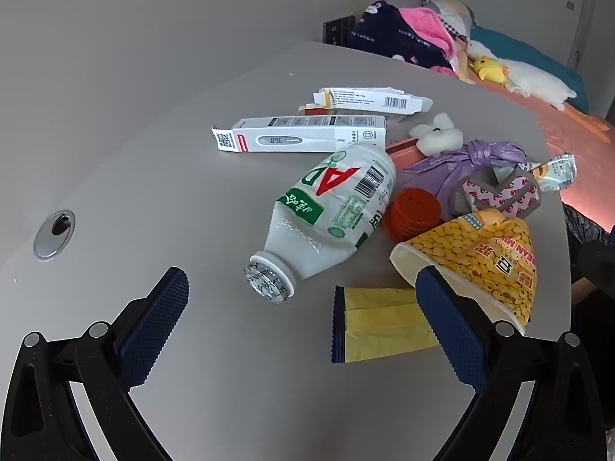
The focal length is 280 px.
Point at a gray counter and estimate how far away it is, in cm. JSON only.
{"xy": [122, 182], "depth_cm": 24.8}
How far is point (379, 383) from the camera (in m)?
0.134
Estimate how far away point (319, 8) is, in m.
0.515
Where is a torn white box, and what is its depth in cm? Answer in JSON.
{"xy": [370, 100], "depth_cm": 27.6}
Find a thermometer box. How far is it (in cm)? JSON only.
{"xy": [303, 135], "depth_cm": 24.6}
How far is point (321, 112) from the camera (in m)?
0.282
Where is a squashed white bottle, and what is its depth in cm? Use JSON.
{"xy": [325, 218], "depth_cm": 18.4}
